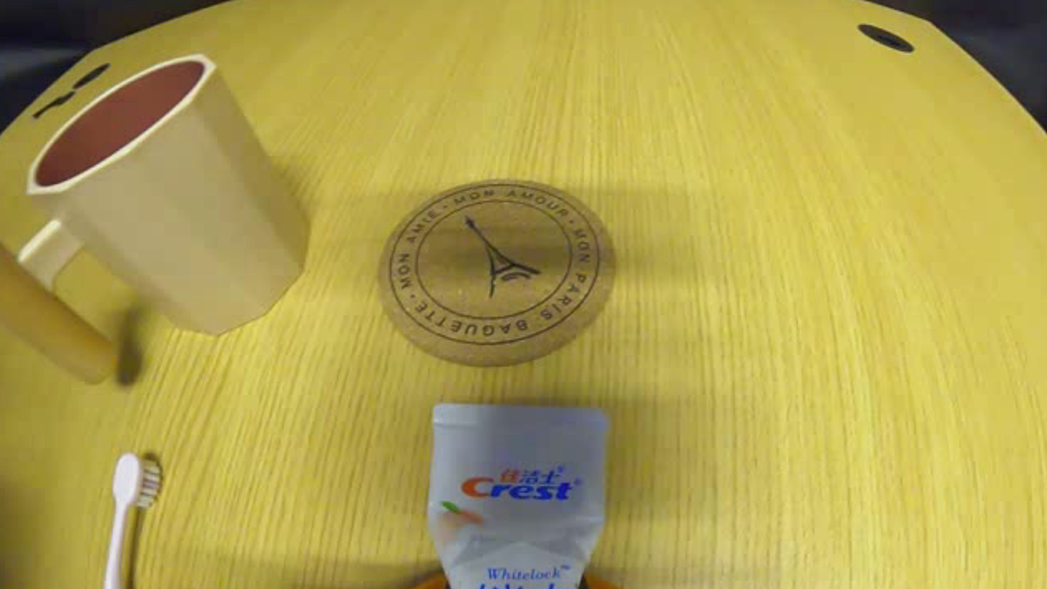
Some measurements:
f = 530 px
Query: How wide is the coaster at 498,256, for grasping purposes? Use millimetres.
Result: 93 mm
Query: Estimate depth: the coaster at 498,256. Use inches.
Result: Its depth is about 8.1 in.
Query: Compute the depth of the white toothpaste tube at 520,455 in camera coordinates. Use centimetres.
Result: I'd estimate 13.7 cm.
